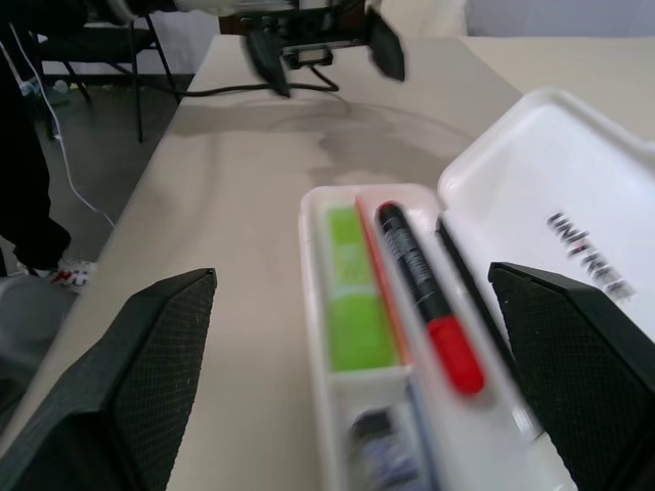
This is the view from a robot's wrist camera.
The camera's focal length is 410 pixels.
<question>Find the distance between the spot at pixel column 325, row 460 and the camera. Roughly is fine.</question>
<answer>16 centimetres</answer>
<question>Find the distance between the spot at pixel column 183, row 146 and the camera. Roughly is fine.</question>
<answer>36 centimetres</answer>
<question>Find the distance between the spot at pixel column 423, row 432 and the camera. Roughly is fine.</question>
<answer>17 centimetres</answer>
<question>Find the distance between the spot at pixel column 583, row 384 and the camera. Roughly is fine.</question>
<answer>7 centimetres</answer>
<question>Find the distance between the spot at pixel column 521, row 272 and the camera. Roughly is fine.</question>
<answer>9 centimetres</answer>
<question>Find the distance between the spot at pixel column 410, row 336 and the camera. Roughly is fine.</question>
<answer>21 centimetres</answer>
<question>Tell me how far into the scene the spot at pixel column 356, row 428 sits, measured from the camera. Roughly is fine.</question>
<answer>17 centimetres</answer>
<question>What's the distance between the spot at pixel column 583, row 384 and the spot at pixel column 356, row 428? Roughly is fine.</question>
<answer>12 centimetres</answer>
